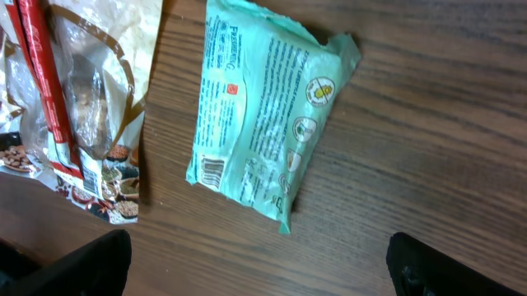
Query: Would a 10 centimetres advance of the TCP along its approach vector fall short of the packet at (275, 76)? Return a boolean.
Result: false
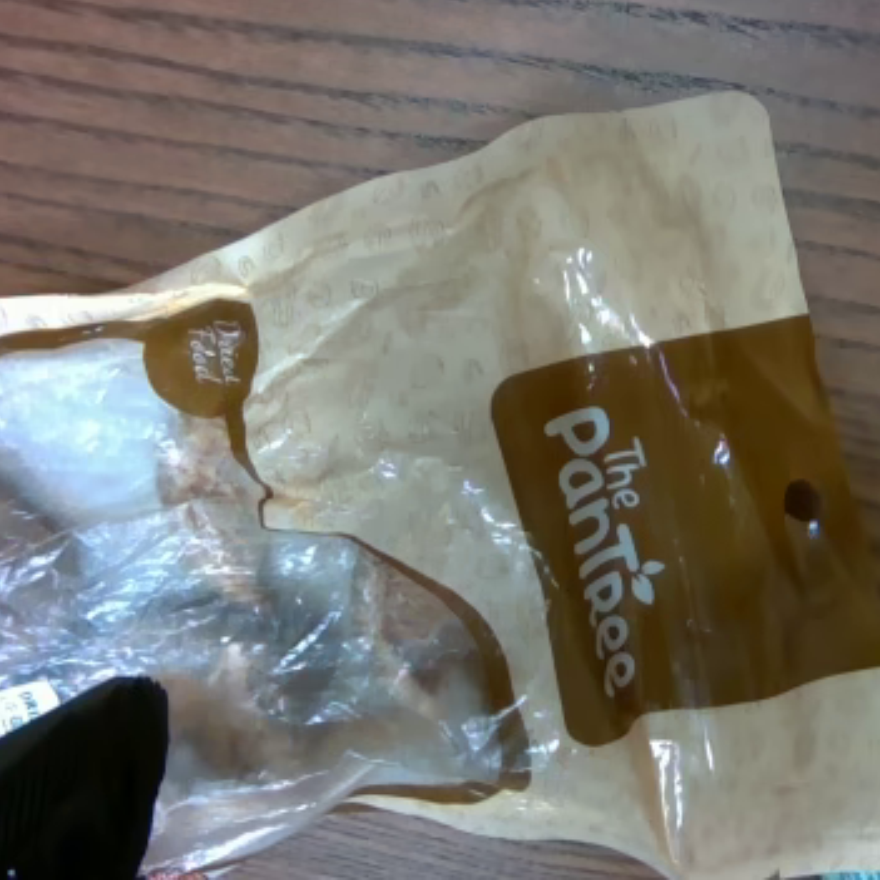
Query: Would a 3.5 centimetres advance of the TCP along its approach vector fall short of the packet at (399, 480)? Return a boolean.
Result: true
